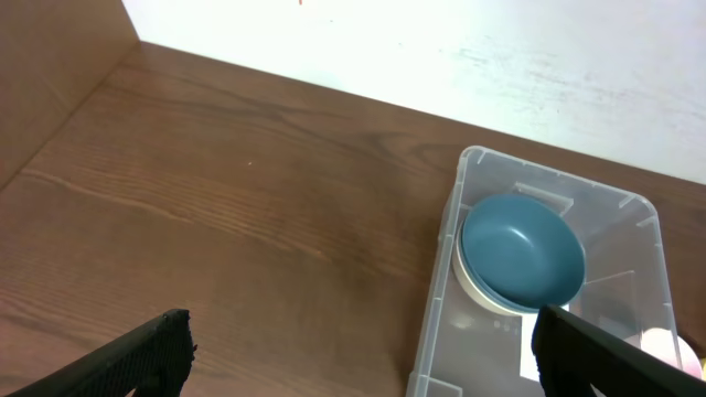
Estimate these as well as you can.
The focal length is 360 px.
Between the surface at 41,308 and the surface at 406,65, what's closest to the camera? -> The surface at 41,308
From the surface at 100,147, how far is the surface at 406,65? -> 0.54 meters
Tell me the distance from the camera to the surface at 472,86. -> 0.64 meters
